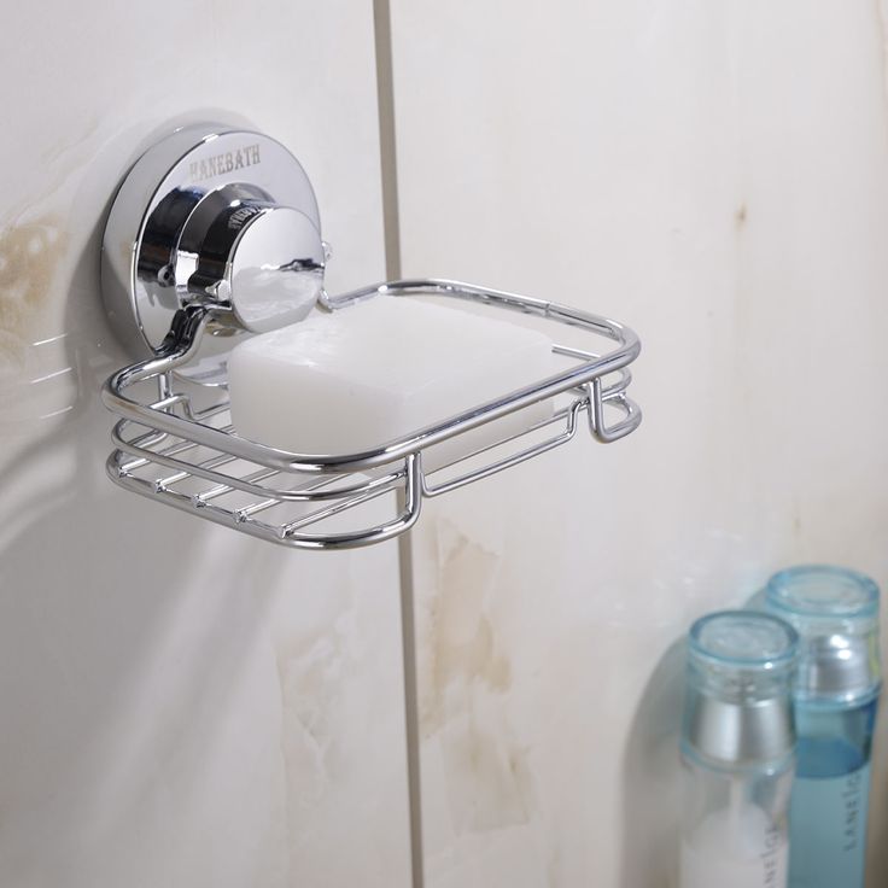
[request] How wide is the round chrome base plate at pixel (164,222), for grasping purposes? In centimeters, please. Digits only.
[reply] 6.3
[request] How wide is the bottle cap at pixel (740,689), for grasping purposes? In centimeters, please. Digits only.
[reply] 4.0
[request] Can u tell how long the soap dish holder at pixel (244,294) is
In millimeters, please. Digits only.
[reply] 146
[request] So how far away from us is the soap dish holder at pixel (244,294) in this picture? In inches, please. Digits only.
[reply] 20.3
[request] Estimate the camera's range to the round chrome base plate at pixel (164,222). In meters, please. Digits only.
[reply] 0.515
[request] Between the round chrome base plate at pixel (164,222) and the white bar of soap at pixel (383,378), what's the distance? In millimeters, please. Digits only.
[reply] 81
